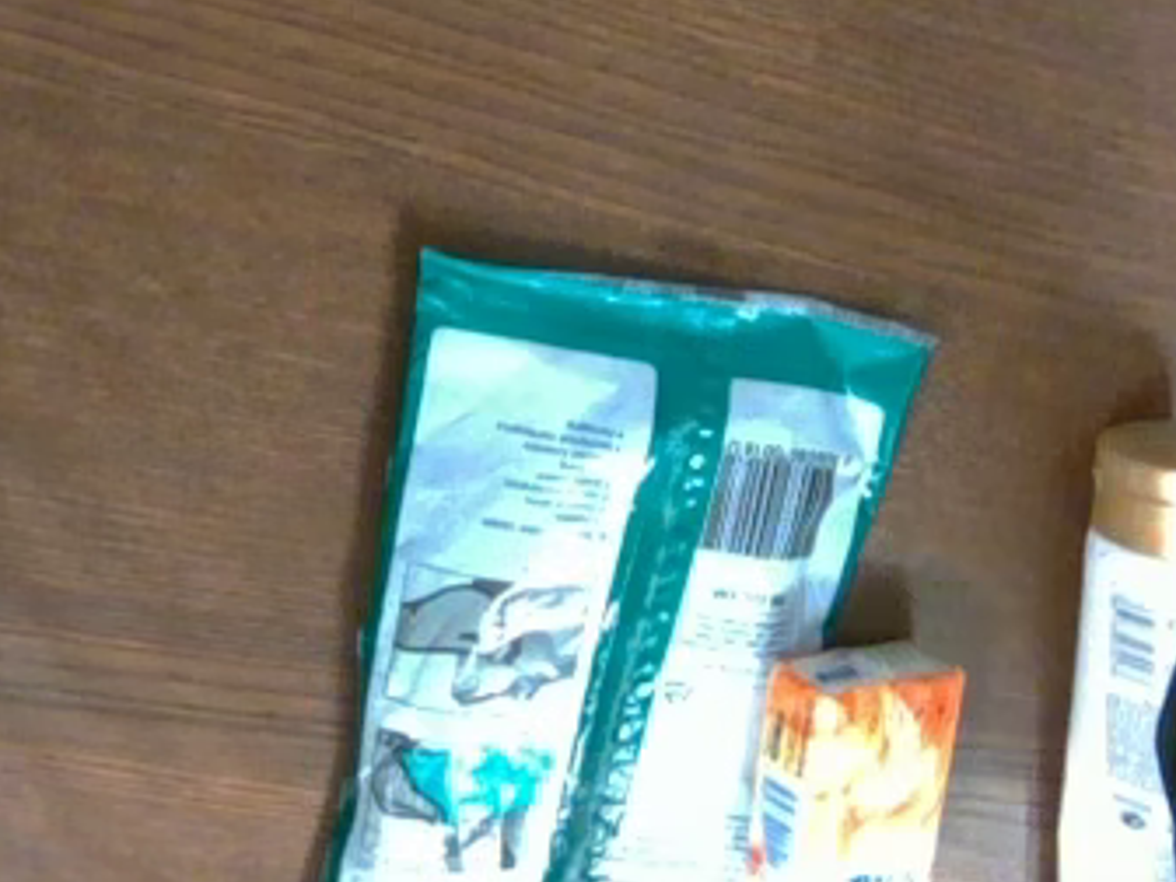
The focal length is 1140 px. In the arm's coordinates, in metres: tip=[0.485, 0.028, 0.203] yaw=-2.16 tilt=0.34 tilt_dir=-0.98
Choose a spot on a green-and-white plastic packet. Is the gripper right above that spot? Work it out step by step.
Green-and-white plastic packet: pixel (649, 439)
Going straight down, the gripper lands at: (426, 341)
Error right in the picture ≈ 0.058 m
Error up in the picture ≈ -0.025 m
Picture right, in the arm's axes = (cos(yaw), sin(yaw)) = (cos(-2.16), sin(-2.16)) = (-0.556, -0.831)
Picture up, in the arm's axes = (-sin(yaw), cos(yaw)) = (0.831, -0.556)
Move = error right * picture right + error up * picture up = 0.058 * (-0.556, -0.831) + (-0.025) * (0.831, -0.556) = (-0.053, -0.034) m
Goal = tip + move = (0.485, 0.028) + (-0.053, -0.034) = (0.432, -0.006) m
Distance to move = sqrt((-0.053)^2 + (-0.034)^2) = 0.063 m
Lined up (within 0.02 m)? 0.063 >= 0.02, so no
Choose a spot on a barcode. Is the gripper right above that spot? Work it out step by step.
Barcode: pixel (775, 484)
Going straight down, the gripper lands at: (426, 341)
Error right in the picture ≈ 0.094 m
Error up in the picture ≈ -0.040 m
Picture right, in the arm's axes = (cos(yaw), sin(yaw)) = (cos(-2.16), sin(-2.16)) = (-0.556, -0.831)
Picture up, in the arm's axes = (-sin(yaw), cos(yaw)) = (0.831, -0.556)
Move = error right * picture right + error up * picture up = 0.094 * (-0.556, -0.831) + (-0.040) * (0.831, -0.556) = (-0.086, -0.056) m
Goal = tip + move = (0.485, 0.028) + (-0.086, -0.056) = (0.399, -0.028) m
Distance to move = sqrt((-0.086)^2 + (-0.056)^2) = 0.103 m
Lined up (within 0.02 m)? 0.103 >= 0.02, so no
